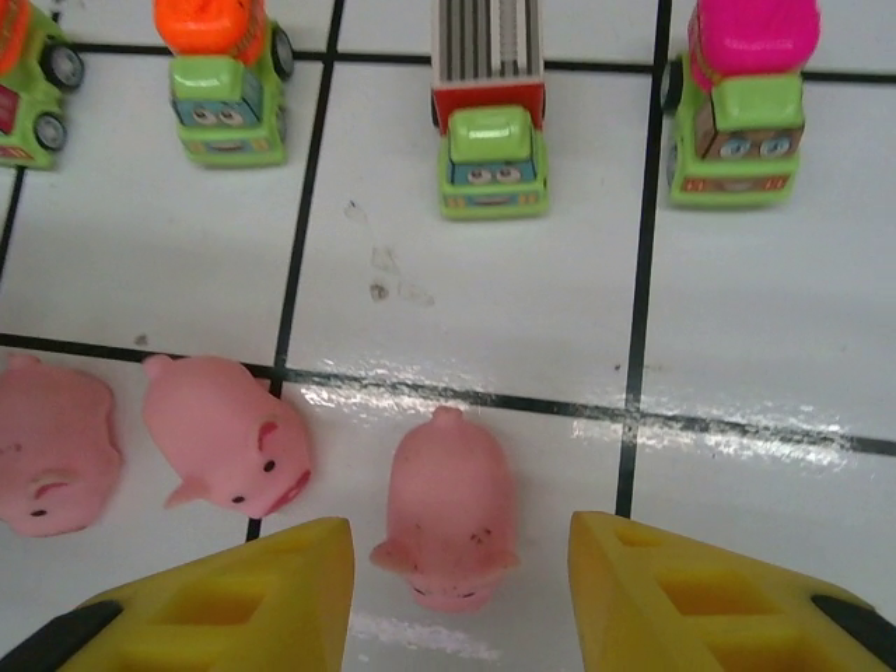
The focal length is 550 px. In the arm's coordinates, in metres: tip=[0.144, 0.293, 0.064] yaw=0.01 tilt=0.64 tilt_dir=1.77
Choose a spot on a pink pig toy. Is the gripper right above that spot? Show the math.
Pink pig toy: at (450, 542)
Where the gripper would land: (480, 514)
Error right in the picture ≈ -0.007 m
Error up in the picture ≈ -0.006 m
Picture right, in the arm's axes = (cos(yaw), sin(yaw)) = (cos(0.01), sin(0.01)) = (1.000, 0.010)
Picture up, in the arm's axes = (-sin(yaw), cos(yaw)) = (-0.010, 1.000)
Move = error right · picture right + error up · picture up = -0.007 · (1.000, 0.010) + (-0.006) · (-0.010, 1.000) = (-0.007, -0.006) m
Target = tip + move = (0.144, 0.293) + (-0.007, -0.006) = (0.137, 0.287) m
Length of the move = √((-0.007)² + (-0.006)²) = 0.009 m
Lined up (within 0.02 m)? 0.009 < 0.02, so yes
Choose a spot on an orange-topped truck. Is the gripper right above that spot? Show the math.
Orange-topped truck: at (231, 66)
Where the gripper would land: (480, 514)
Error right in the picture ≈ -0.060 m
Error up in the picture ≈ 0.114 m
Picture right, in the arm's axes = (cos(yaw), sin(yaw)) = (cos(0.01), sin(0.01)) = (1.000, 0.010)
Picture up, in the arm's axes = (-sin(yaw), cos(yaw)) = (-0.010, 1.000)
Move = error right · picture right + error up · picture up = -0.060 · (1.000, 0.010) + 0.114 · (-0.010, 1.000) = (-0.061, 0.113) m
Target = tip + move = (0.144, 0.293) + (-0.061, 0.113) = (0.083, 0.406) m
Length of the move = √((-0.061)² + 0.113²) = 0.128 m
Lined up (within 0.02 m)? 0.128 ≥ 0.02, so no
